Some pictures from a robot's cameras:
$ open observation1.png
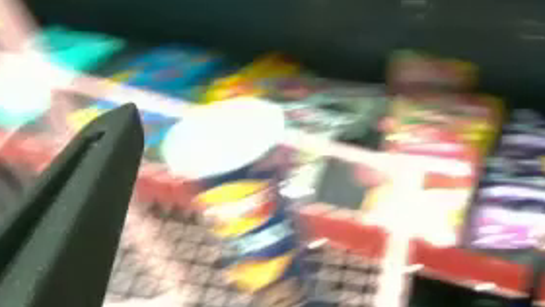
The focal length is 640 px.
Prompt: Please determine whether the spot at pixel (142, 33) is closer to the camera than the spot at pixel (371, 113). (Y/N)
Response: N

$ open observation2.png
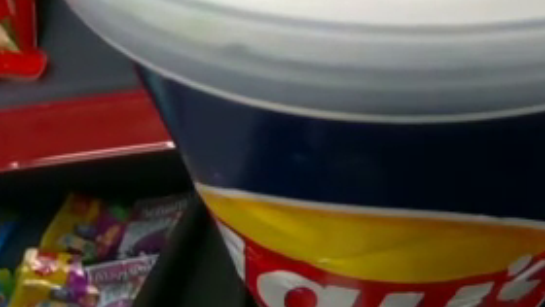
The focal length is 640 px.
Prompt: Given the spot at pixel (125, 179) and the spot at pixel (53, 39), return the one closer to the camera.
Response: Going with the spot at pixel (53, 39).

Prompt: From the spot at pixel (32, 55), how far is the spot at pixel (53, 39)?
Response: Close to 2.9 cm.

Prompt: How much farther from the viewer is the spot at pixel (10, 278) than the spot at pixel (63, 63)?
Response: 41.9 cm behind.

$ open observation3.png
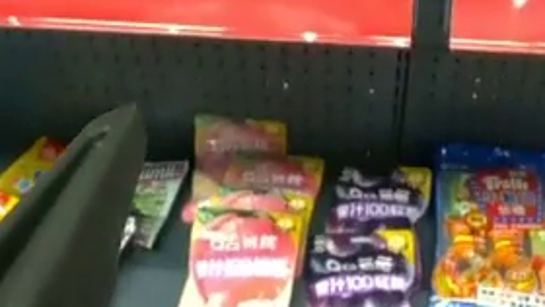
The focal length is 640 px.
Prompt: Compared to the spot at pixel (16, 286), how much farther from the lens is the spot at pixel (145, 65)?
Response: I'd say 65.4 cm.

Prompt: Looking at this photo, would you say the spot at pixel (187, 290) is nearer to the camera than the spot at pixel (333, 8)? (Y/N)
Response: N

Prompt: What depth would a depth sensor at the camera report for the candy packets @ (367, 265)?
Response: Approximately 64.7 cm.

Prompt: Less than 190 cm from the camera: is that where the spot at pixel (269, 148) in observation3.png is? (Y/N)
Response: Y

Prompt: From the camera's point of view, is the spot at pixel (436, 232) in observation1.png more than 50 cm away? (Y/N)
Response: Y

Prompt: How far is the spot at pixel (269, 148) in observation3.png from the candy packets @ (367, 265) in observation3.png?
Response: approx 20.5 cm

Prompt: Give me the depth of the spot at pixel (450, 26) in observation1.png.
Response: I'd say 84.9 cm.

